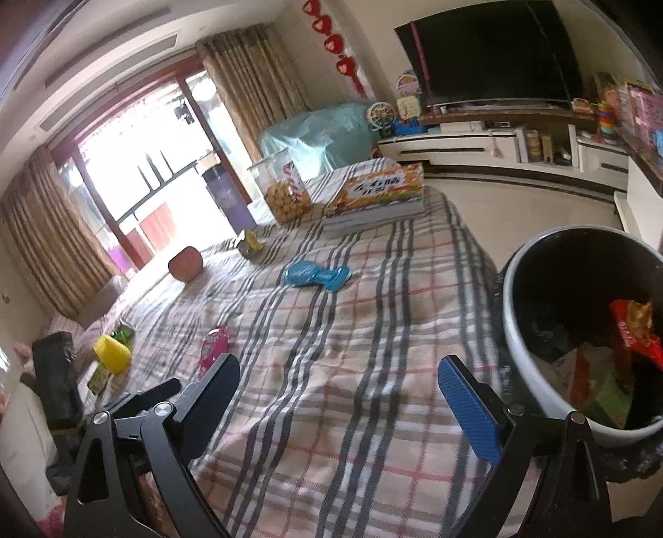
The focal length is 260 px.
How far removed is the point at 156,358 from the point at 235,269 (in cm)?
22.9

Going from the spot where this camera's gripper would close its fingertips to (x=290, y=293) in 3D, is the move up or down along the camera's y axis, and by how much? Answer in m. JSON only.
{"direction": "up", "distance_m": 0.026}

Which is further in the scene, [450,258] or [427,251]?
[427,251]

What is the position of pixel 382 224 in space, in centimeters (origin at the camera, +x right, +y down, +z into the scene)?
(6.7, -8.5, 35.5)

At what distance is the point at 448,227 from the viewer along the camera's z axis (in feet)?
0.899

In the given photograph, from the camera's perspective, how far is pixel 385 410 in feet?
0.523

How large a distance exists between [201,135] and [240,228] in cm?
326.2

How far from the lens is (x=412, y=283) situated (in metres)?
0.229

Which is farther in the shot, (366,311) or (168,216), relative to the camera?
(168,216)

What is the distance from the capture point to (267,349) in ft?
0.848

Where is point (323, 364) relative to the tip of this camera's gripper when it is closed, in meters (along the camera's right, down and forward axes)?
(-0.012, 0.032, 0.081)

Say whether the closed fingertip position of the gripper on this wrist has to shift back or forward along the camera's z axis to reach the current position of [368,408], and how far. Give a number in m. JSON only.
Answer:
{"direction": "forward", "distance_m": 0.037}

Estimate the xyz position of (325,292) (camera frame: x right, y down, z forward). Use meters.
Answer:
(-0.010, 0.009, 0.286)

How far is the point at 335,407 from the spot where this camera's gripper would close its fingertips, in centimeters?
7.1

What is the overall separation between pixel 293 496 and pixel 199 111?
2917 mm

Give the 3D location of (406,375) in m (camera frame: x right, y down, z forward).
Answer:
(0.052, 0.067, 0.174)

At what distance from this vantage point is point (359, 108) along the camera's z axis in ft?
5.834

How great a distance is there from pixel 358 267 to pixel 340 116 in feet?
6.795

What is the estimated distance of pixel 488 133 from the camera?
114.9cm

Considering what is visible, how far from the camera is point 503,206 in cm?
111.0

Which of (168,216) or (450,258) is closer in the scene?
(450,258)

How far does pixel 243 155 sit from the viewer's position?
2.296 metres

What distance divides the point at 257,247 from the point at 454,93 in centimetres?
171.3

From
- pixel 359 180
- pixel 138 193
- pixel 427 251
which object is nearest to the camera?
pixel 427 251

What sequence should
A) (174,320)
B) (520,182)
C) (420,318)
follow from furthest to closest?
1. (520,182)
2. (174,320)
3. (420,318)

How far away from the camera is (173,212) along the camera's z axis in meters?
2.960

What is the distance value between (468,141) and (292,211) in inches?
56.03
